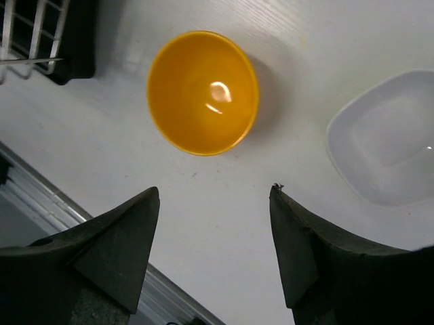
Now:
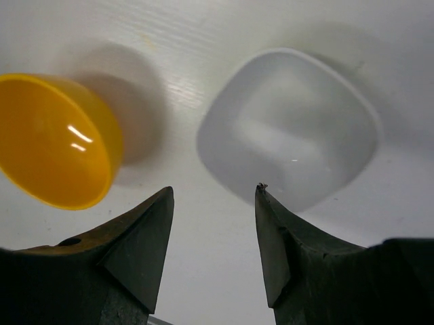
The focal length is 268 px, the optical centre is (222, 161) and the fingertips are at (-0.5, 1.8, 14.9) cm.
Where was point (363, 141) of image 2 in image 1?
out of view
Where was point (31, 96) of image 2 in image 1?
[203, 51]
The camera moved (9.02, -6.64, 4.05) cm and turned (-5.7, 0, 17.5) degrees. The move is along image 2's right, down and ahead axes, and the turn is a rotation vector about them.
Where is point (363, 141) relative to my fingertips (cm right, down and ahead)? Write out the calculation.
Match in image 1: out of view, so can't triangulate
Depth by eye ≈ 19.9 cm
Right of the camera = (x − centre x) × depth / focal length = (363 − 222) × 19.9 / 268 = 10.5 cm
Down from the camera = (y − centre y) × depth / focal length = (141 − 161) × 19.9 / 268 = -1.5 cm
Offset = (right, down, depth) − fingertips = (10.5, -1.5, 19.9) − (-0.5, 1.8, 14.9) = (11.0, -3.3, 5.0) cm
Between the fingers? no
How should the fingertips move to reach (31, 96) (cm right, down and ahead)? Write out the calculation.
Match in image 1: (203, 51)
Lens distortion: small
With the camera's turn undone = (203, 51) rotated by (5.7, 0, -17.5) degrees = (164, 30)
Shift in x = 164 − 31 = 133 px
Pixels from centre = 164 − 222 = -58 px
Depth = (focal length × move right − pixels from centre × move ahead) / shift = (268 × 9.02 − (-58) × 4.05) / 133 = (2417.36 − (-234.9)) / 133 = 2652.26 / 133 = 19.9 cm
Right of the camera ≈ -14.4 cm
Down from the camera ≈ -4.9 cm
Offset = (right, down, depth) − fingertips = (-14.4, -4.9, 19.9) − (-0.5, 1.8, 14.9) = (-13.9, -6.7, 5.0) cm
Between the fingers? no
